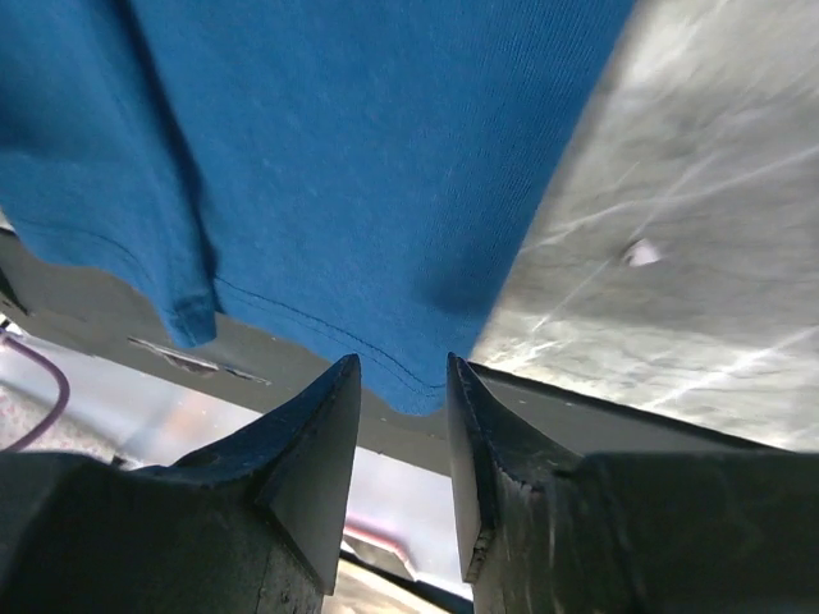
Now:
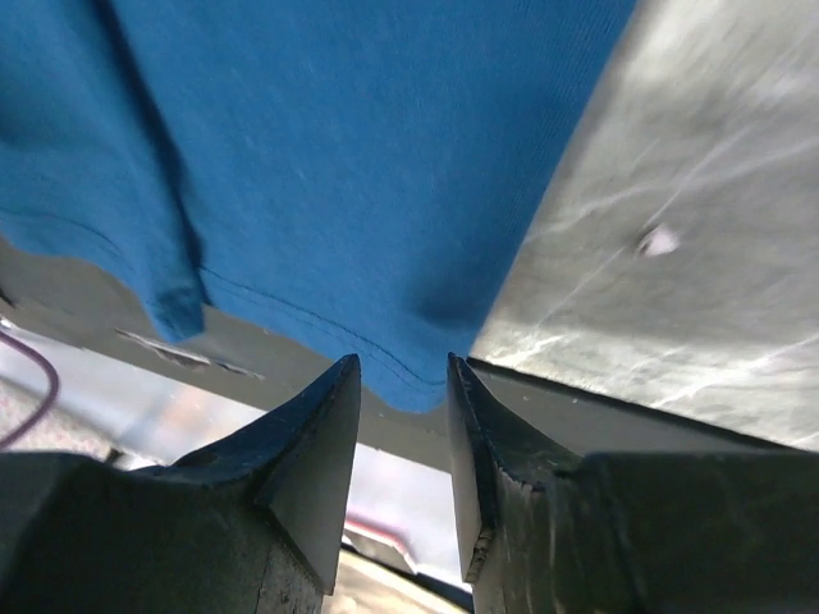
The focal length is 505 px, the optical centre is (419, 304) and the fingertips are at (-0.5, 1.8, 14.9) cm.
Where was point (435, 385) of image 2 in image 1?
[436, 388]
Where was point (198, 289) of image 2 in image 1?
[212, 298]
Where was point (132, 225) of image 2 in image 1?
[152, 238]
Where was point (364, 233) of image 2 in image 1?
[370, 245]
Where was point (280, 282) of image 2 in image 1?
[290, 290]
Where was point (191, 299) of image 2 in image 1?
[204, 307]
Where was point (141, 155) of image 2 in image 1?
[163, 173]
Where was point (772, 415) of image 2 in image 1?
[753, 416]
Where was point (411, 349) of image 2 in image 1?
[413, 354]
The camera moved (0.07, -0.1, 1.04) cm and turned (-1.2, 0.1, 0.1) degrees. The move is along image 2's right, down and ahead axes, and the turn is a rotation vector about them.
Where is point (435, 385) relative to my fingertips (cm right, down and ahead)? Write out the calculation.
In image 1: (436, 388)
Lens distortion: small
Corrected for the turn = (436, 388) rotated by (1.2, -0.1, -0.1) degrees = (435, 377)
Shift in y = 377 - 385 = -8 px, too small to triangulate
Depth by eye ≈ 18.2 cm
Right of the camera = (x - centre x) * depth / focal length = (435 - 419) * 18.2 / 505 = 0.6 cm
Down from the camera = (y - centre y) * depth / focal length = (385 - 304) * 18.2 / 505 = 2.9 cm
Offset = (right, down, depth) - fingertips = (0.6, 2.9, 18.2) - (-0.5, 1.8, 14.9) = (1.1, 1.1, 3.3) cm
Between the fingers? no
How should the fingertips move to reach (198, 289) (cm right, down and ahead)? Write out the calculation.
In image 1: (212, 298)
Lens distortion: small
Corrected for the turn = (212, 298) rotated by (1.2, -0.1, -0.1) degrees = (211, 288)
Shift in x = 211 - 198 = 13 px
Pixels from centre = 211 - 419 = -208 px
Depth = (focal length * move right - pixels from centre * move ahead) / shift = (505 * 0.07 - (-208) * 1.04) / 13 = (35.35 - (-216.32)) / 13 = 251.67 / 13 = 19.4 cm
Right of the camera = (x - centre x) * depth / focal length = (198 - 419) * 19.4 / 505 = -8.5 cm
Down from the camera = (y - centre y) * depth / focal length = (289 - 304) * 19.4 / 505 = -0.6 cm
Offset = (right, down, depth) - fingertips = (-8.5, -0.6, 19.4) - (-0.5, 1.8, 14.9) = (-8.0, -2.4, 4.5) cm
Between the fingers? no
